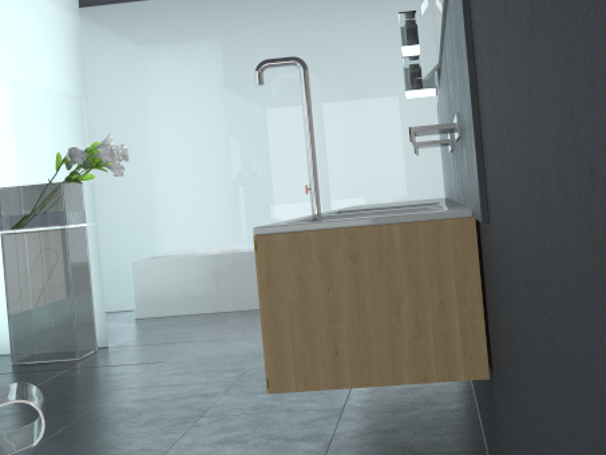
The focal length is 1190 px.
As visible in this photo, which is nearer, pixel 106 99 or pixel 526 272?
pixel 526 272

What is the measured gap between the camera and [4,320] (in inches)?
422

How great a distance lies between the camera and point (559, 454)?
5.69 ft

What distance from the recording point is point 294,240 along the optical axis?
394 cm

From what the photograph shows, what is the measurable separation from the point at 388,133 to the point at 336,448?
8907 mm

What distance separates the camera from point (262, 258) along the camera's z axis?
13.0 feet

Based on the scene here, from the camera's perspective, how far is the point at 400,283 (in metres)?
3.90

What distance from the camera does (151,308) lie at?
13.3 metres

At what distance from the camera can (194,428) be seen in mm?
6333

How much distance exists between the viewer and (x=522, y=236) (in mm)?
2070

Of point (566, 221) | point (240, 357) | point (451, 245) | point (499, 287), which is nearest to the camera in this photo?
point (566, 221)

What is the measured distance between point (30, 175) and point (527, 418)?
8.83 m

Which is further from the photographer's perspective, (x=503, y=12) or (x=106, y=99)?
(x=106, y=99)

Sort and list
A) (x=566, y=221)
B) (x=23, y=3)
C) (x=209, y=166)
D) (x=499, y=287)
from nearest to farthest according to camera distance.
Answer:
(x=566, y=221) → (x=499, y=287) → (x=23, y=3) → (x=209, y=166)

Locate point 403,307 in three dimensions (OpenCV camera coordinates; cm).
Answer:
(33, 26, 391)

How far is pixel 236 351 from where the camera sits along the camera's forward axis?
9.57m

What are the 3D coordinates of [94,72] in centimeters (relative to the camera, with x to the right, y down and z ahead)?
(-257, -190, 1449)

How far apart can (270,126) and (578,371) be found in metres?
13.0

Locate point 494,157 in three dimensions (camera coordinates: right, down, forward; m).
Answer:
(0.43, -0.16, 2.70)

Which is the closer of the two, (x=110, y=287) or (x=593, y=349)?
(x=593, y=349)

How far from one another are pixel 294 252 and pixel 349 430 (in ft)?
7.31

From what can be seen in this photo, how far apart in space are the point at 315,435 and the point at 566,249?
4.60m

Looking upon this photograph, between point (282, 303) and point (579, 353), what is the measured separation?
8.57 ft
